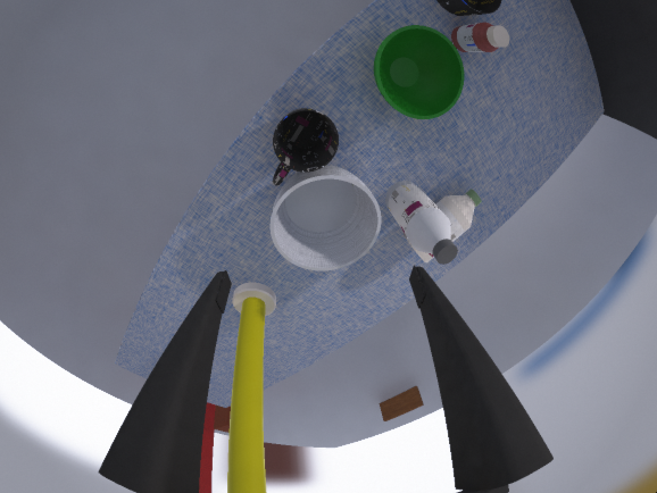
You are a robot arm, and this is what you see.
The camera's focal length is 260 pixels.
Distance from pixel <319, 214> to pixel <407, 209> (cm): 14.1
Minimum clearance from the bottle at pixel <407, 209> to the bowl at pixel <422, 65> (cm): 11.2
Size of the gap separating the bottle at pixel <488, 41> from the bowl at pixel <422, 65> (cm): 3.9
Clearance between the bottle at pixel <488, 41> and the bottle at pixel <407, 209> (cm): 23.5
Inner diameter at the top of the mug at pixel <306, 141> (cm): 7.0
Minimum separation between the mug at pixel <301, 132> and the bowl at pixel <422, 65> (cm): 7.1
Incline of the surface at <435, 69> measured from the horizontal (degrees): 51
